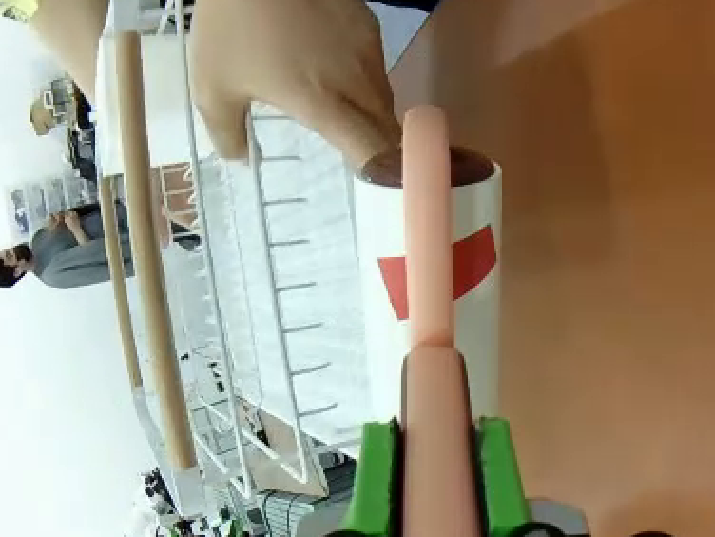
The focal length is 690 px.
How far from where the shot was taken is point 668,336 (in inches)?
16.79

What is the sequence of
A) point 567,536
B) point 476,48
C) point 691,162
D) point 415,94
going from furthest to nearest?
point 415,94
point 476,48
point 691,162
point 567,536

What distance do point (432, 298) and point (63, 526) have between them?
16.909 ft

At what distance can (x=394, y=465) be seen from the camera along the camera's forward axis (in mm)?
139

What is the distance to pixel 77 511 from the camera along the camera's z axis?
455.8 cm

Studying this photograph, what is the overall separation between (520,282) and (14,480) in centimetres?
487.2

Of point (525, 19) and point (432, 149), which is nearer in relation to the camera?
point (432, 149)

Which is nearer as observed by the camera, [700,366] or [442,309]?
[442,309]

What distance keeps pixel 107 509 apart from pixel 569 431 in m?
4.88

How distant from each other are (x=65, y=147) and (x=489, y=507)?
581.8 centimetres

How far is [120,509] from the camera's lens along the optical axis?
15.486ft

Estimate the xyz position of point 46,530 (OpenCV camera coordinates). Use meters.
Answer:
(-2.301, 1.832, 4.397)

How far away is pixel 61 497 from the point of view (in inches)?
178.36

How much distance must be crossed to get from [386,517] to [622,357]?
0.40 meters

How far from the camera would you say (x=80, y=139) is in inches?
201.78

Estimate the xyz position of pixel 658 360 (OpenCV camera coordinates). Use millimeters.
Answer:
(207, 63, 440)

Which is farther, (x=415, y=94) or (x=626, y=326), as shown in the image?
(x=415, y=94)

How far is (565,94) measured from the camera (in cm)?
46.8

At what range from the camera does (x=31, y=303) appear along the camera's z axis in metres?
4.82

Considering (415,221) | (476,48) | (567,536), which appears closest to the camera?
(567,536)

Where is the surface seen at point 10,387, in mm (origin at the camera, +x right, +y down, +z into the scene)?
(-2568, 828, 4574)

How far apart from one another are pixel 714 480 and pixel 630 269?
0.524 feet

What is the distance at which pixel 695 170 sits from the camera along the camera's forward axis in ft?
1.24
